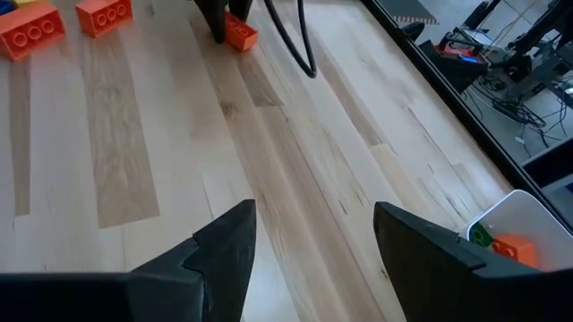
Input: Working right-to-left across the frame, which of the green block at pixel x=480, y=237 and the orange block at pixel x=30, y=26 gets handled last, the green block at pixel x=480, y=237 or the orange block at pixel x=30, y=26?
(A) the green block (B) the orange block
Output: (B) the orange block
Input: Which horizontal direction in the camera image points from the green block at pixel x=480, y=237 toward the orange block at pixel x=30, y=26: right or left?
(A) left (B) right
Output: (A) left
